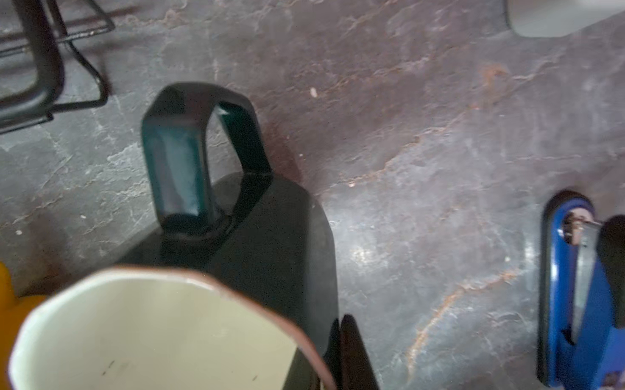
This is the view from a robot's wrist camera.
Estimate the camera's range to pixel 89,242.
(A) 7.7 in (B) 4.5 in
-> (A) 7.7 in
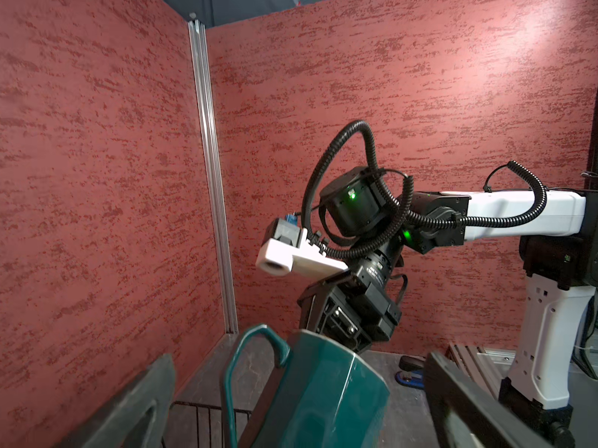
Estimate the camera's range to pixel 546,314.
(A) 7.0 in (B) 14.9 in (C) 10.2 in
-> (B) 14.9 in
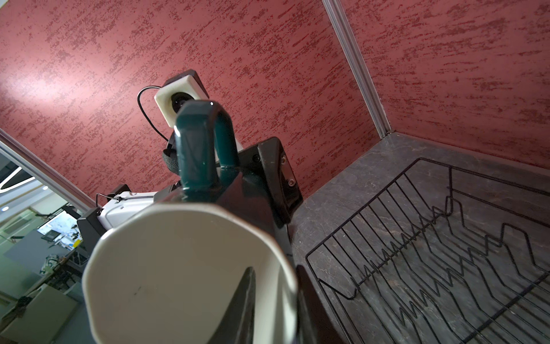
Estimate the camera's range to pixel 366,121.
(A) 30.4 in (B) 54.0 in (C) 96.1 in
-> (A) 30.4 in
